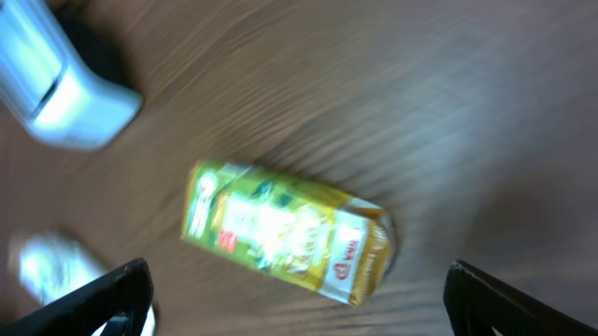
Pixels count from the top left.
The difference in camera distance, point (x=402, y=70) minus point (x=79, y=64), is -7 cm.
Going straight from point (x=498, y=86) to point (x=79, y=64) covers 31 cm.
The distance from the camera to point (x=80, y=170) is 36 cm.
